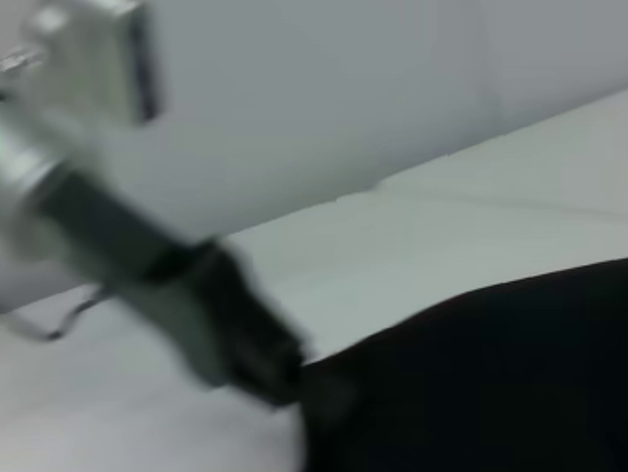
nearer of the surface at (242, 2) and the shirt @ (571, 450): The shirt @ (571, 450).
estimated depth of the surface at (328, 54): 936 mm.
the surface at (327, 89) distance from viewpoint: 939 mm.
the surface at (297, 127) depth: 930 mm.
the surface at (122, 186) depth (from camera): 861 mm.
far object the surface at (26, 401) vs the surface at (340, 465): The surface at (26, 401).
